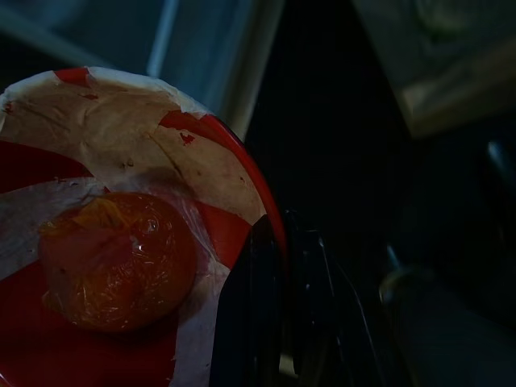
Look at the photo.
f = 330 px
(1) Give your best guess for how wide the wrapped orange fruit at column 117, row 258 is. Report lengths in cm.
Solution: 5.9 centimeters.
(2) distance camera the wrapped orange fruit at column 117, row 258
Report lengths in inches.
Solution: 4.7 inches.
